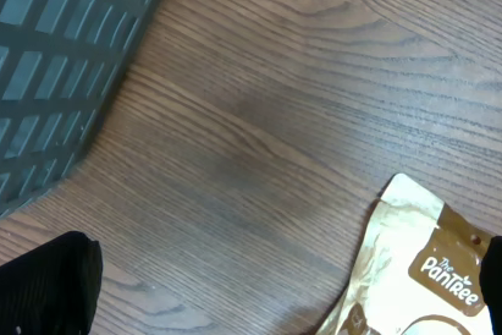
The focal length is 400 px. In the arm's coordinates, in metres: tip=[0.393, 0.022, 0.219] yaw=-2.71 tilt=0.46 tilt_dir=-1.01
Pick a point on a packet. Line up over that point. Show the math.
Packet: at (413, 296)
Going straight down, the gripper lands at: (301, 158)
Error right in the image ≈ 0.084 m
Error up in the image ≈ -0.099 m
Image right, in the arm's axes = (cos(yaw), sin(yaw)) = (cos(-2.71), sin(-2.71)) = (-0.908, -0.418)
Image up, in the arm's axes = (-sin(yaw), cos(yaw)) = (0.418, -0.908)
Move = error right × image right + error up × image up = 0.084 × (-0.908, -0.418) + (-0.099) × (0.418, -0.908) = (-0.118, 0.055) m
Goal = tip + move = (0.393, 0.022) + (-0.118, 0.055) = (0.275, 0.077) m
Distance to move = √((-0.118)² + 0.055²) = 0.130 m
Lined up before moving (within 0.02 m)? 0.130 ≥ 0.02, so no
